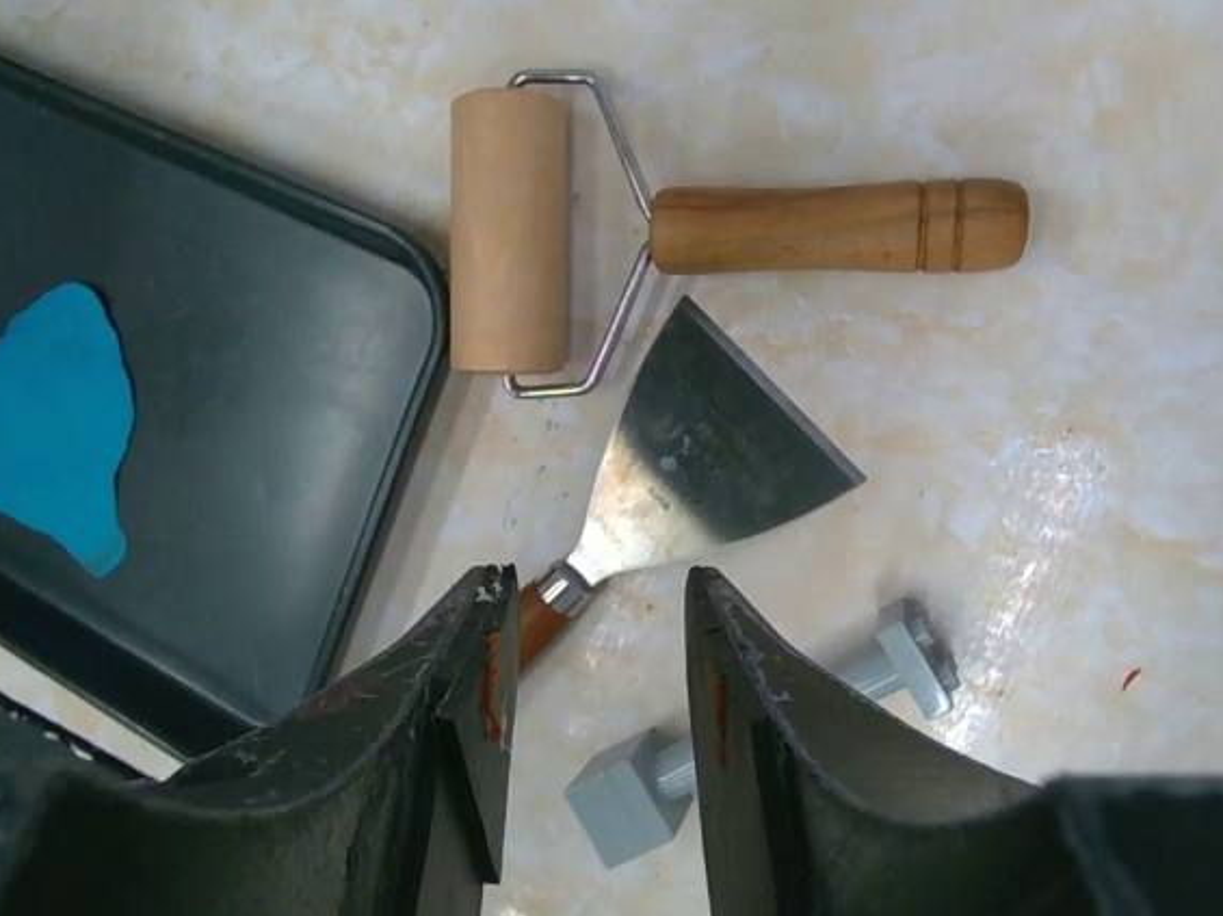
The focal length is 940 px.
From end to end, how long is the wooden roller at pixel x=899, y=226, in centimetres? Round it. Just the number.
12
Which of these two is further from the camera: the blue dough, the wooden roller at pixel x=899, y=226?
blue dough
